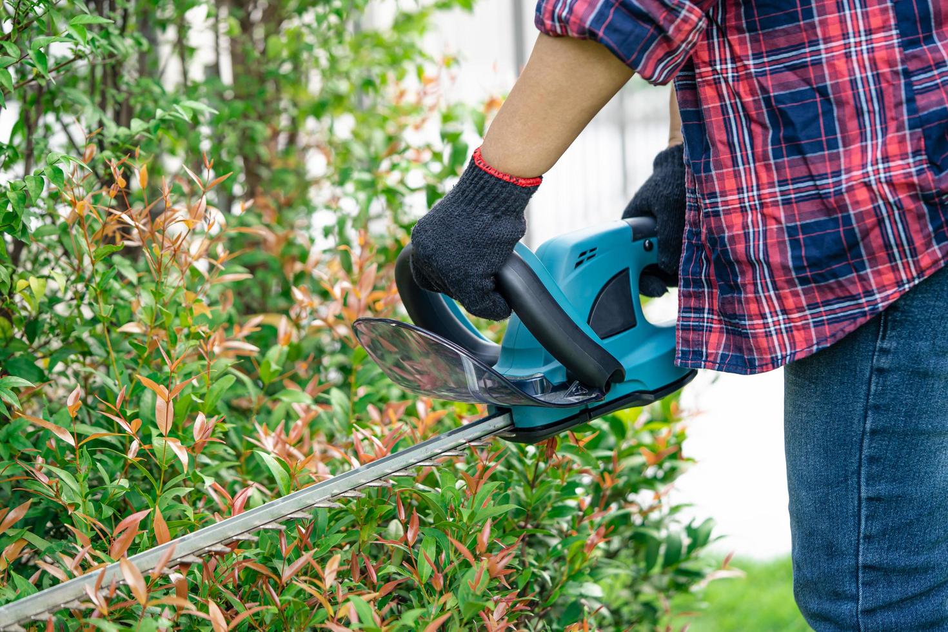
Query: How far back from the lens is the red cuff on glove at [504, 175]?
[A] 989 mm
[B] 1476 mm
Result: A
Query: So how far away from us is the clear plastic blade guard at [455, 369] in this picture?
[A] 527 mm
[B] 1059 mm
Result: B
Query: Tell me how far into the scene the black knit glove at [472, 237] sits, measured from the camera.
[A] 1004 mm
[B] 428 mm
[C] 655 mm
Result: A
